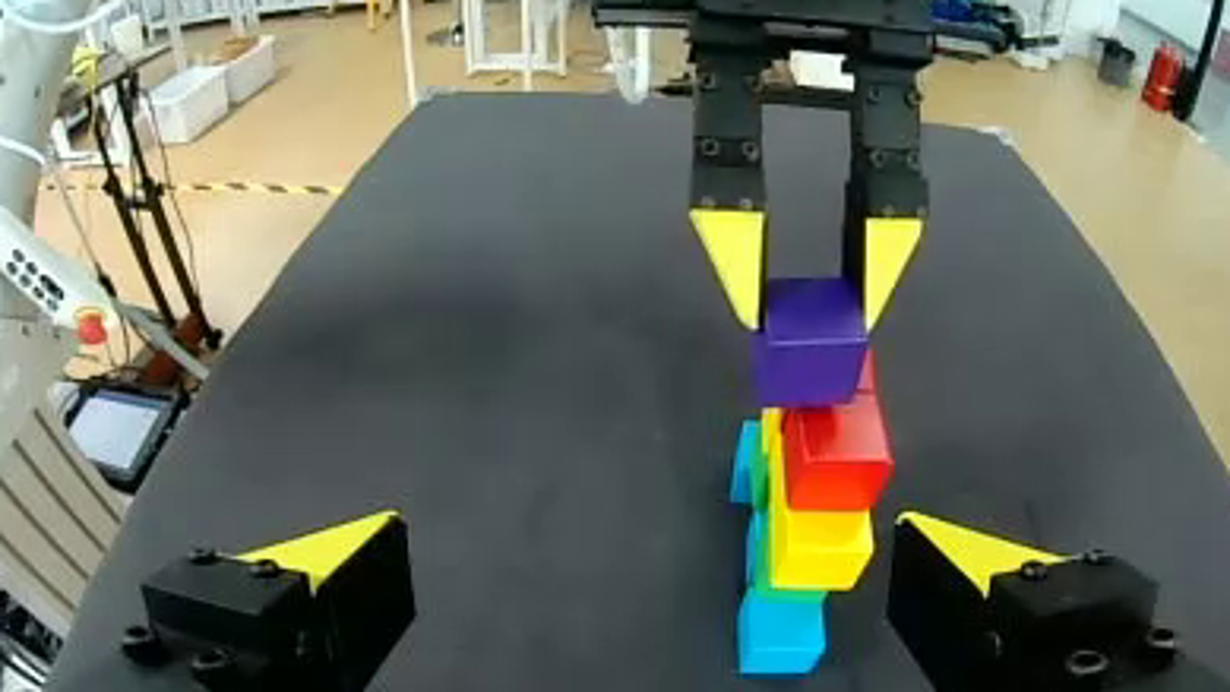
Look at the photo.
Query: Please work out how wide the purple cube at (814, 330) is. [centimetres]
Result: 3.3cm
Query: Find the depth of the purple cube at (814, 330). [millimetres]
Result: 195mm
